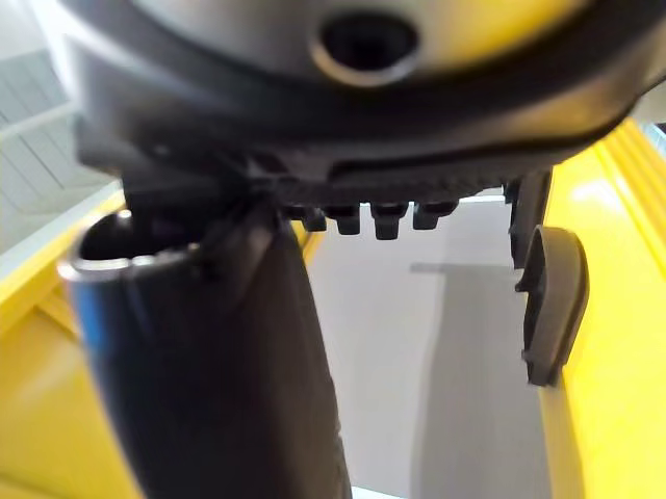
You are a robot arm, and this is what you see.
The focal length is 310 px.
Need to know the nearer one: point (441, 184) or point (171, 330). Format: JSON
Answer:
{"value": "point (171, 330)"}
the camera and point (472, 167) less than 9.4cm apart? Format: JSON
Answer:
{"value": true}
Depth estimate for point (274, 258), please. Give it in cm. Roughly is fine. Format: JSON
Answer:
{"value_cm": 6}
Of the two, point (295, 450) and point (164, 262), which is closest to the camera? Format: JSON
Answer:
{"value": "point (164, 262)"}
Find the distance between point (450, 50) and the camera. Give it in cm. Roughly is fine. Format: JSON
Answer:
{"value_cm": 5}
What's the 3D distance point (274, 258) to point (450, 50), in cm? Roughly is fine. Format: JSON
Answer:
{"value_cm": 5}
